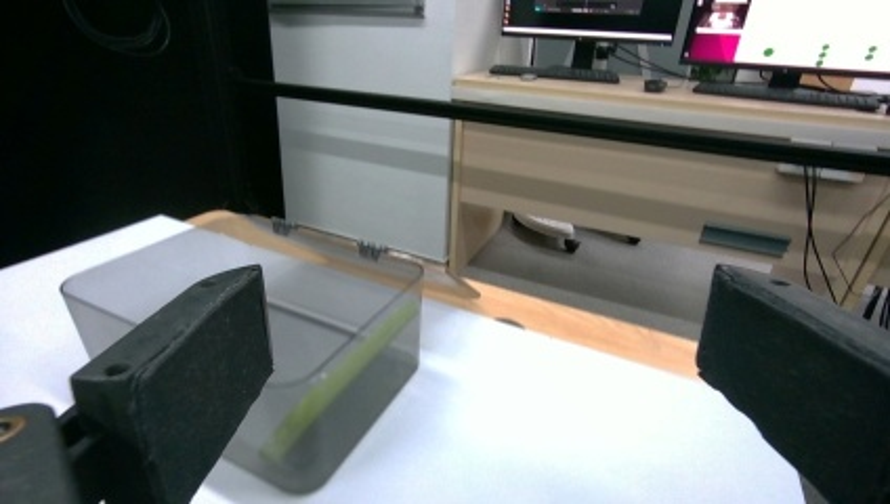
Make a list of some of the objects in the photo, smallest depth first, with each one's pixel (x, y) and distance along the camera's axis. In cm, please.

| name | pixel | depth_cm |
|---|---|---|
| transparent gray plastic box | [345, 328] | 45.7 |
| wooden desk | [664, 351] | 47.6 |
| black computer mouse | [649, 85] | 129.5 |
| black keyboard | [746, 91] | 129.8 |
| black computer monitor | [783, 38] | 130.2 |
| wooden desk | [662, 194] | 132.6 |
| black keyboard | [559, 72] | 153.2 |
| office chair base | [565, 232] | 199.5 |

